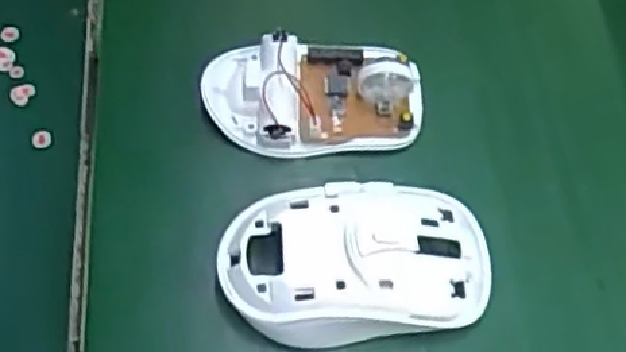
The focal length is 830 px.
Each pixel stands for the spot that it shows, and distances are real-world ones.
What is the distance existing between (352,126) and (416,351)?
0.099 metres

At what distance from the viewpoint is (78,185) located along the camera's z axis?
1.179 feet

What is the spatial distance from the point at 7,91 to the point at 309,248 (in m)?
0.161

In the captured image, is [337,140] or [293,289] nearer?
[293,289]

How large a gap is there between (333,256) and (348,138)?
0.219 feet

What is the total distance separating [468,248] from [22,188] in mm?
189

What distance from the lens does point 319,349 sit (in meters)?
0.331

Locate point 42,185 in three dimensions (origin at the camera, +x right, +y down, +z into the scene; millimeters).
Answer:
(-116, 4, 359)

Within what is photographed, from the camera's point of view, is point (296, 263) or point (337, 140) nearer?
point (296, 263)

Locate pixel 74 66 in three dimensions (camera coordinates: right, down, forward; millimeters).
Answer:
(-110, -51, 382)

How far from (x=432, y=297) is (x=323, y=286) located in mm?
43

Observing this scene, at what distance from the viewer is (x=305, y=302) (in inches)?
12.30

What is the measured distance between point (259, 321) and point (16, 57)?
17.2 cm

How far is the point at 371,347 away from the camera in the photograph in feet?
1.094

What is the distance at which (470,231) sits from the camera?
345 millimetres

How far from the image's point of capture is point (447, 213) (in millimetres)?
341

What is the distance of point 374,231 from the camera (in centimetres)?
31.8

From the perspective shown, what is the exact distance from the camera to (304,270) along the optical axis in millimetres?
315

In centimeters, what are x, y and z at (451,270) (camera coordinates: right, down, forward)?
(5.4, 3.6, 32.7)

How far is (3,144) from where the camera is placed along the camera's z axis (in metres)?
0.364
